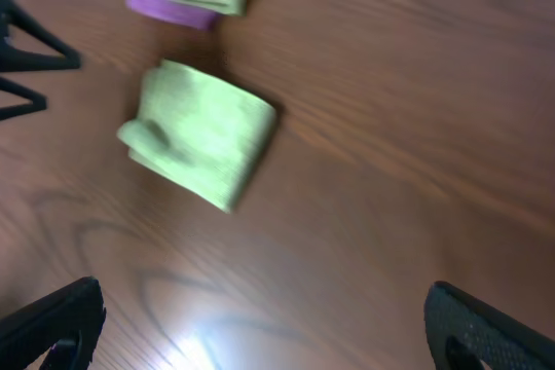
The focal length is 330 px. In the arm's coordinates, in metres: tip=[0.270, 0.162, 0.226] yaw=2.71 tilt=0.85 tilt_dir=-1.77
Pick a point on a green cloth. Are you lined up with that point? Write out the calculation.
Green cloth: at (195, 135)
Where the gripper would land if it went straight down: (327, 315)
Offset right in the picture ~ -0.128 m
Offset up in the picture ~ 0.187 m
Picture right, in the arm's axes = (cos(yaw), sin(yaw)) = (cos(2.71), sin(2.71)) = (-0.908, 0.418)
Picture up, in the arm's axes = (-sin(yaw), cos(yaw)) = (-0.418, -0.908)
Move = offset right * picture right + offset up * picture up = -0.128 * (-0.908, 0.418) + 0.187 * (-0.418, -0.908) = (0.038, -0.223) m
Target = tip + move = (0.270, 0.162) + (0.038, -0.223) = (0.308, -0.061) m
Distance to move = sqrt(0.038**2 + (-0.223)**2) = 0.226 m
Lined up (within 0.02 m)? 0.226 >= 0.02, so no
